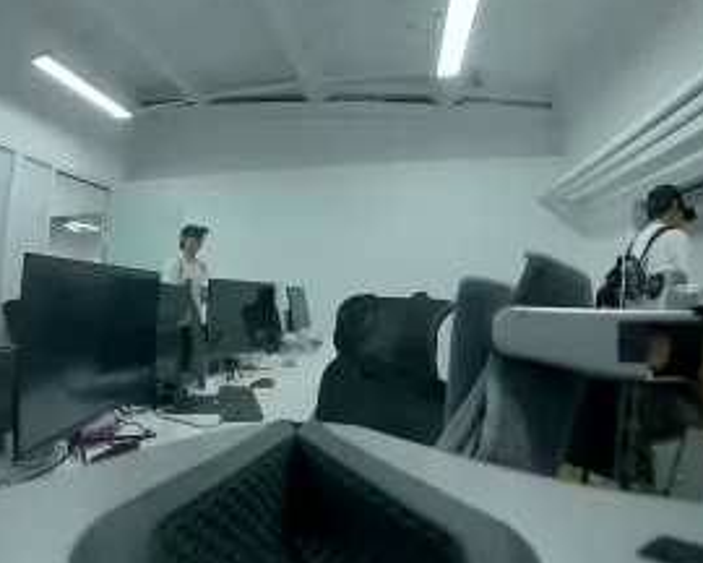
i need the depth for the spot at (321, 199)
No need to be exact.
4.1 metres.
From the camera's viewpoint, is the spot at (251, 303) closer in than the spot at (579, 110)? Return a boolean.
True
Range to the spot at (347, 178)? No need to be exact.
4.1 metres.
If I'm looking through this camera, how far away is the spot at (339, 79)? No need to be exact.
3.7 metres.
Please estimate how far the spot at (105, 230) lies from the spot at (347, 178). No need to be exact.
3.0 metres.
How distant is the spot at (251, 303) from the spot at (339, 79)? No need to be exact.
2.7 metres.
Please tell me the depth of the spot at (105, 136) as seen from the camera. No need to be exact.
3.9 metres.
